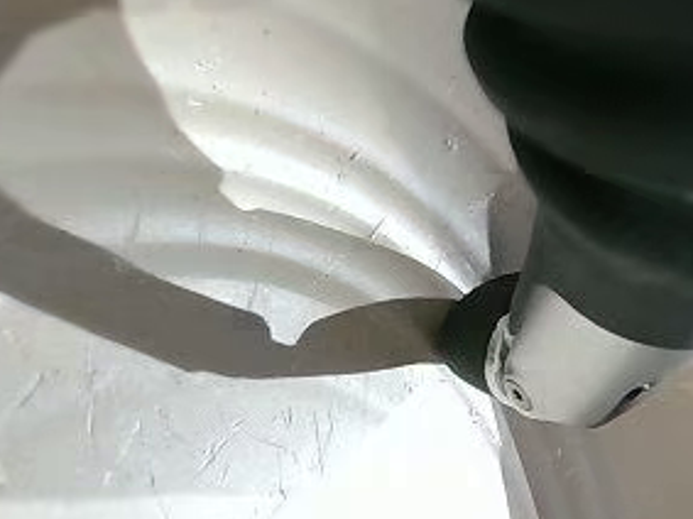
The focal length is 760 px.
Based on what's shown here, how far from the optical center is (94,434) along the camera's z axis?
0.088 meters

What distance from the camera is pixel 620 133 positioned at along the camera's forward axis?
53 millimetres

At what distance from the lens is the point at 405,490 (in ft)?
0.397

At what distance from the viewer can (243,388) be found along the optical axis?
0.102m

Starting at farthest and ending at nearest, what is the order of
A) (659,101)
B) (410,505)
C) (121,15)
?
1. (410,505)
2. (121,15)
3. (659,101)

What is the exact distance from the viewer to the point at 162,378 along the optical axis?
0.095 meters

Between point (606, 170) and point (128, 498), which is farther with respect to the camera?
point (128, 498)

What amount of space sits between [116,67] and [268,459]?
54 millimetres

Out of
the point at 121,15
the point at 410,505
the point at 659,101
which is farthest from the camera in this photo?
the point at 410,505

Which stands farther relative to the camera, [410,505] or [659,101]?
[410,505]

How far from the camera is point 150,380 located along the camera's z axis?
0.094m

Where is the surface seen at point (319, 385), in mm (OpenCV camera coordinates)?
(-4, 19, 110)

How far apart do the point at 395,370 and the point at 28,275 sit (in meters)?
0.058

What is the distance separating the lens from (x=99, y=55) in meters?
0.087

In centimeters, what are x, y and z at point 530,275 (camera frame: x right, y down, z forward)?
(1.8, 0.2, 7.6)

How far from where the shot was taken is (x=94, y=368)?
9.0cm

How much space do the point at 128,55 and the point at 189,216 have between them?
2.1 centimetres

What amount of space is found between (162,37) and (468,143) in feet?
0.157

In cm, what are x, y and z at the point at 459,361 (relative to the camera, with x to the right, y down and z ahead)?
(1.7, 1.6, 11.9)

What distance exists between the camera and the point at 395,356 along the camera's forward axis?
0.393ft

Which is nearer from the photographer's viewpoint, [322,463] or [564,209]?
[564,209]

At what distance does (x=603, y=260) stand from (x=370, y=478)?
0.215 feet

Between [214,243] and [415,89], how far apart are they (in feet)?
0.114
